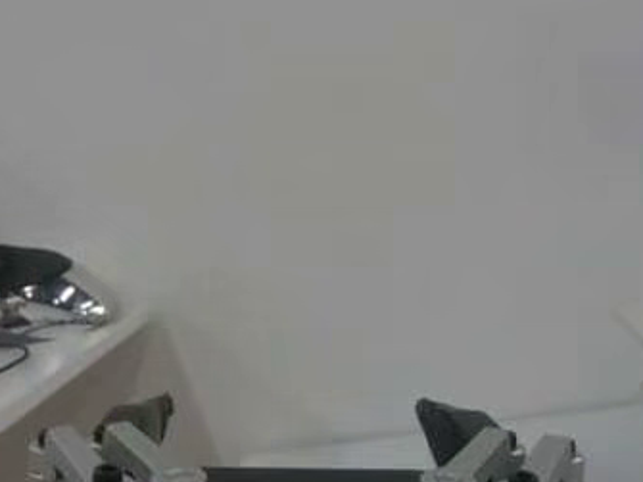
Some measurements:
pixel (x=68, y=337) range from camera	65.5 centimeters.
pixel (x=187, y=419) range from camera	78.9 centimeters.
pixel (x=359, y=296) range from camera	74.5 centimeters.
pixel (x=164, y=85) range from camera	73.8 centimeters.
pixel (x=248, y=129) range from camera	73.4 centimeters.
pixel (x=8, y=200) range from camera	77.5 centimeters.
